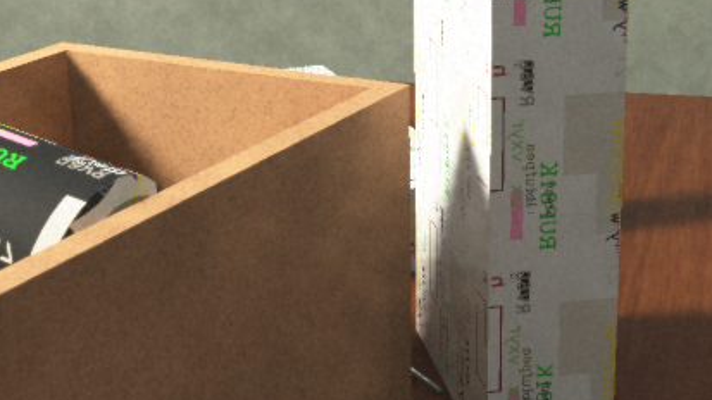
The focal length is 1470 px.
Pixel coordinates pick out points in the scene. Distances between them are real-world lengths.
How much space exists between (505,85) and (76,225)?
205 mm

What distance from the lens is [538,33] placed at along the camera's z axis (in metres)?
0.615

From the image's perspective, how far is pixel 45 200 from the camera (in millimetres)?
508

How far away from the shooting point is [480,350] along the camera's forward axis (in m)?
0.674

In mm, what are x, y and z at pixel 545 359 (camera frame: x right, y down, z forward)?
(86, 72, 665)

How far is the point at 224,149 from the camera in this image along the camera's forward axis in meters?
0.708

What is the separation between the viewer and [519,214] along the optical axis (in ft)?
2.100

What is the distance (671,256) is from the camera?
3.016ft

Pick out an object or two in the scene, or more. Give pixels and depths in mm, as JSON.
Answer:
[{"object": "box", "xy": [519, 190], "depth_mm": 636}]

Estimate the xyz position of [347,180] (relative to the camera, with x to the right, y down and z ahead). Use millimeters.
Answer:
(-4, -8, 623)

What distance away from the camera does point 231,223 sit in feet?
1.799

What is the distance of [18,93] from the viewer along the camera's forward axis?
712mm

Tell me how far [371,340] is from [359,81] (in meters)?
0.117

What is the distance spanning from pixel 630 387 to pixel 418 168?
158 millimetres
